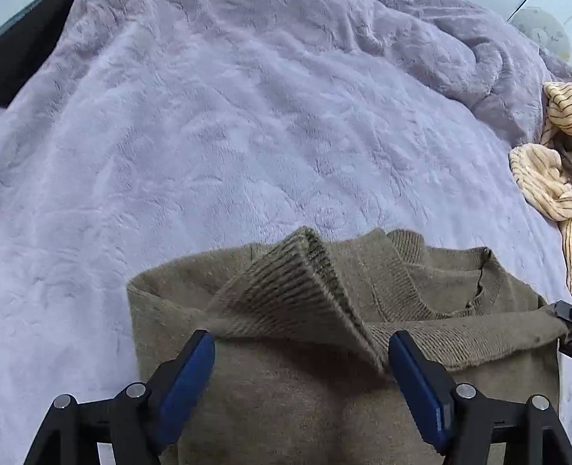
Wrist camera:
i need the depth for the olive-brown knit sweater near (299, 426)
It's roughly 4.4 in from the lens.
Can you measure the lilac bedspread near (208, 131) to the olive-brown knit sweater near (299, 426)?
Around 7.9 in.
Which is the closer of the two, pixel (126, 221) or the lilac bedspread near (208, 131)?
It's pixel (126, 221).
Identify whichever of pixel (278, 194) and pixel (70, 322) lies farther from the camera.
Pixel (278, 194), it's more distant.
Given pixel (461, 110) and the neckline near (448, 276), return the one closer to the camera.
The nearer one is the neckline near (448, 276).
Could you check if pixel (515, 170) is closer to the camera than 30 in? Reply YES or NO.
YES
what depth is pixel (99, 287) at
I'd say 5.3 in.
